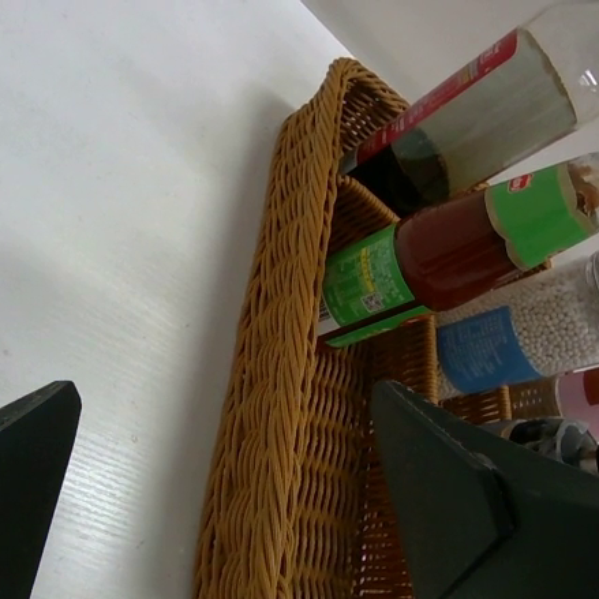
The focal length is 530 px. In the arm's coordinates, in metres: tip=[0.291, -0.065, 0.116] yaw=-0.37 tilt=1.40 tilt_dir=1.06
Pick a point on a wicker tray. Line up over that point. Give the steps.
Wicker tray: at (302, 573)
Spot straight below the gripper: (71, 461)
Gap right in the picture ≈ 0.122 m
Gap up in the picture ≈ -0.041 m
Picture right, in the arm's axes = (cos(yaw), sin(yaw)) = (cos(-0.37), sin(-0.37)) = (0.932, -0.362)
Picture up, in the arm's axes = (-sin(yaw), cos(yaw)) = (0.362, 0.932)
Move = gap right × picture right + gap up × picture up = 0.122 × (0.932, -0.362) + (-0.041) × (0.362, 0.932) = (0.099, -0.082) m
New position = tip + move = (0.291, -0.065) + (0.099, -0.082) = (0.390, -0.147) m
Distance to move = √(0.099² + (-0.082)²) = 0.129 m
Lined up already (within 0.02 m)? 0.129 ≥ 0.02, so no
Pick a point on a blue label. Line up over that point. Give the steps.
Blue label: at (482, 355)
Spot straight below the gripper: (71, 461)
Gap right in the picture ≈ 0.209 m
Gap up in the picture ≈ 0.078 m
Picture right, in the arm's axes = (cos(yaw), sin(yaw)) = (cos(-0.37), sin(-0.37)) = (0.932, -0.362)
Picture up, in the arm's axes = (-sin(yaw), cos(yaw)) = (0.362, 0.932)
Move = gap right × picture right + gap up × picture up = 0.209 × (0.932, -0.362) + 0.078 × (0.362, 0.932) = (0.223, -0.003) m
New position = tip + move = (0.291, -0.065) + (0.223, -0.003) = (0.514, -0.068) m
Distance to move = √(0.223² + (-0.003)²) = 0.223 m
Lined up already (within 0.02 m)? 0.223 ≥ 0.02, so no
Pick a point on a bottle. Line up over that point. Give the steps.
Bottle: at (554, 74)
Spot straight below the gripper: (71, 461)
Gap right in the picture ≈ 0.149 m
Gap up in the picture ≈ 0.181 m
Picture right, in the arm's axes = (cos(yaw), sin(yaw)) = (cos(-0.37), sin(-0.37)) = (0.932, -0.362)
Picture up, in the arm's axes = (-sin(yaw), cos(yaw)) = (0.362, 0.932)
Move = gap right × picture right + gap up × picture up = 0.149 × (0.932, -0.362) + 0.181 × (0.362, 0.932) = (0.204, 0.115) m
New position = tip + move = (0.291, -0.065) + (0.204, 0.115) = (0.495, 0.050) m
Distance to move = √(0.204² + 0.115²) = 0.234 m
Lined up already (within 0.02 m)? 0.234 ≥ 0.02, so no
